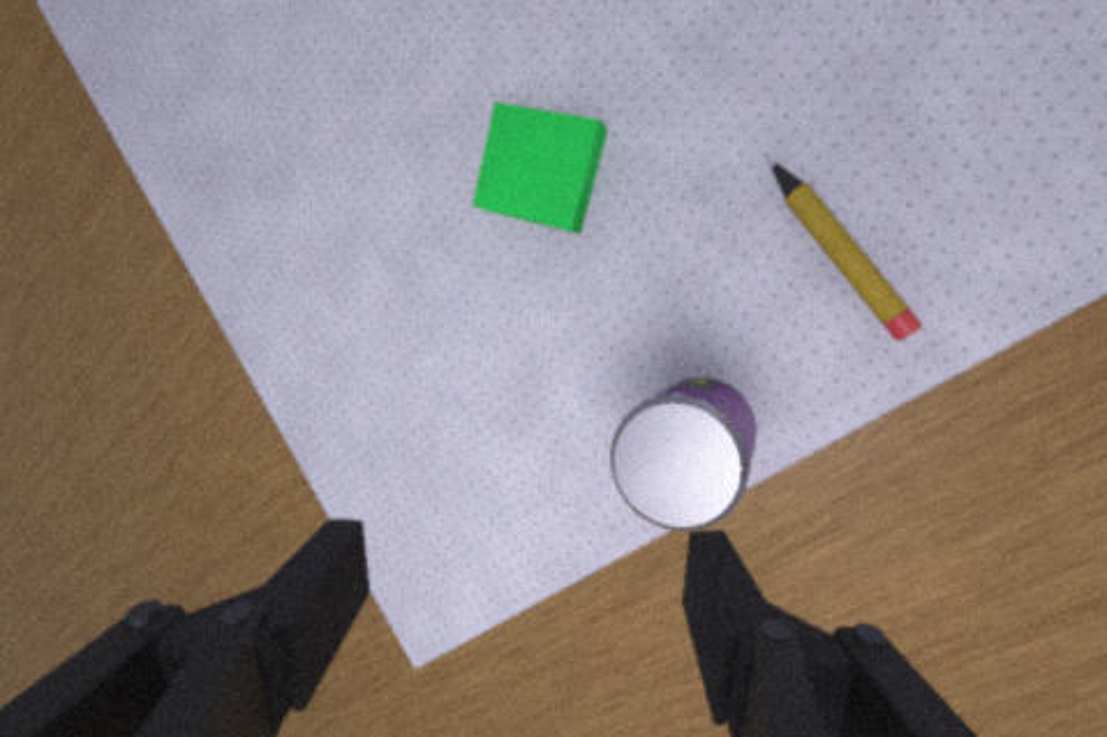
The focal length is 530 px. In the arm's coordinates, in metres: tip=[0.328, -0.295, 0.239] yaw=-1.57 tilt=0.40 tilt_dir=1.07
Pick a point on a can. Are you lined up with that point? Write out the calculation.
Can: pixel (685, 453)
Spot straight below the gripper: (669, 427)
Error right in the picture ≈ 0.009 m
Error up in the picture ≈ -0.013 m
Picture right, in the arm's axes = (cos(yaw), sin(yaw)) = (cos(-1.57), sin(-1.57)) = (0.001, -1.000)
Picture up, in the arm's axes = (-sin(yaw), cos(yaw)) = (1.000, 0.001)
Move = error right × picture right + error up × picture up = 0.009 × (0.001, -1.000) + (-0.013) × (1.000, 0.001) = (-0.013, -0.009) m
New position = tip + move = (0.328, -0.295) + (-0.013, -0.009) = (0.315, -0.304) m
Length of the move = √((-0.013)² + (-0.009)²) = 0.016 m
Lined up (within 0.02 m)? 0.016 < 0.02, so yes
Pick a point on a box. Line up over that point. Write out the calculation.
Box: pixel (539, 165)
Spot straight below the gripper: (669, 427)
Error right in the picture ≈ -0.119 m
Error up in the picture ≈ 0.164 m
Picture right, in the arm's axes = (cos(yaw), sin(yaw)) = (cos(-1.57), sin(-1.57)) = (0.001, -1.000)
Picture up, in the arm's axes = (-sin(yaw), cos(yaw)) = (1.000, 0.001)
Move = error right × picture right + error up × picture up = -0.119 × (0.001, -1.000) + 0.164 × (1.000, 0.001) = (0.164, 0.119) m
New position = tip + move = (0.328, -0.295) + (0.164, 0.119) = (0.492, -0.176) m
Length of the move = √(0.164² + 0.119²) = 0.203 m
Lined up before moving (within 0.02 m)? 0.203 ≥ 0.02, so no
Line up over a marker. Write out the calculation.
Marker: pixel (847, 255)
Spot straight below the gripper: (669, 427)
Error right in the picture ≈ 0.085 m
Error up in the picture ≈ 0.098 m
Picture right, in the arm's axes = (cos(yaw), sin(yaw)) = (cos(-1.57), sin(-1.57)) = (0.001, -1.000)
Picture up, in the arm's axes = (-sin(yaw), cos(yaw)) = (1.000, 0.001)
Move = error right × picture right + error up × picture up = 0.085 × (0.001, -1.000) + 0.098 × (1.000, 0.001) = (0.098, -0.085) m
New position = tip + move = (0.328, -0.295) + (0.098, -0.085) = (0.426, -0.380) m
Length of the move = √(0.098² + (-0.085)²) = 0.130 m
Lined up before moving (within 0.02 m)? 0.130 ≥ 0.02, so no
